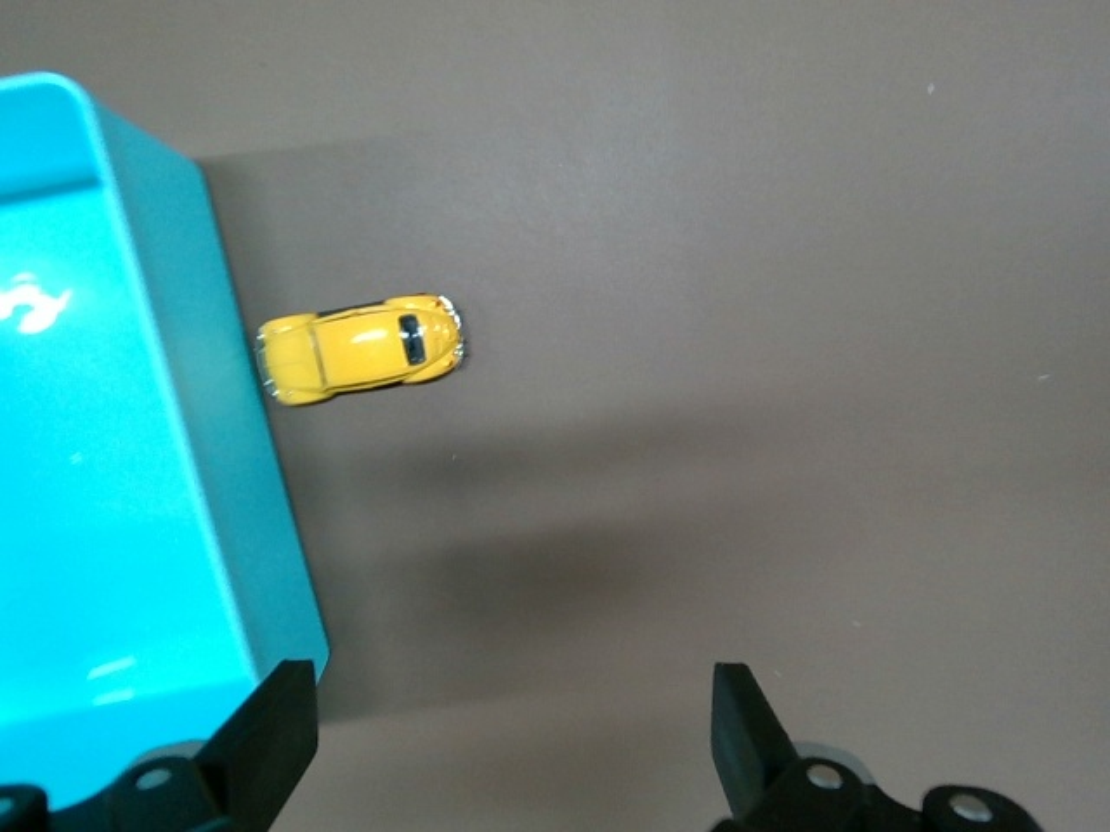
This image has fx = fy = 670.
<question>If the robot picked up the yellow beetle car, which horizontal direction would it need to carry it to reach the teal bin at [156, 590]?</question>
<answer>left</answer>
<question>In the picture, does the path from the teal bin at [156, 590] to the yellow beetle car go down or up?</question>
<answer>up</answer>
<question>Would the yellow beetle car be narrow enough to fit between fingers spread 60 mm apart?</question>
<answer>yes</answer>
